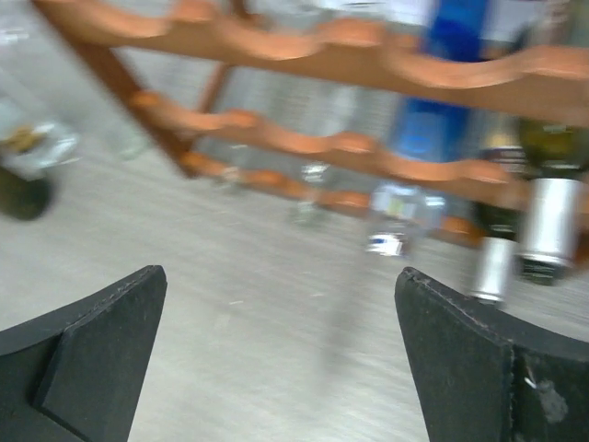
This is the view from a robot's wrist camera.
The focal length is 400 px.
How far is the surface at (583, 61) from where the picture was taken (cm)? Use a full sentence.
Looking through the camera, the surface at (583, 61) is about 17.7cm away.
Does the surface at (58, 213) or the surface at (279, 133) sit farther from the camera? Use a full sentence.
For the surface at (58, 213) versus the surface at (279, 133), the deeper object is the surface at (58, 213).
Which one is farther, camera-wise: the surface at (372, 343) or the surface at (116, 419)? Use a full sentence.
When the surface at (372, 343) and the surface at (116, 419) are compared by camera distance, the farther is the surface at (372, 343).
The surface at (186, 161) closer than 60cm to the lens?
Yes
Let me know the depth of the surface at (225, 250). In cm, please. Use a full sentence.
Measured from the camera, the surface at (225, 250) is 45.2cm away.
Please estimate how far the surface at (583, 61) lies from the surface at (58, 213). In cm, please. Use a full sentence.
Measured in 3D, the distance from the surface at (583, 61) to the surface at (58, 213) is 54.2cm.
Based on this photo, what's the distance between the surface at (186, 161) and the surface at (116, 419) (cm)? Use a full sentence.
Taking depth into account, the surface at (186, 161) and the surface at (116, 419) are 37.1cm apart.
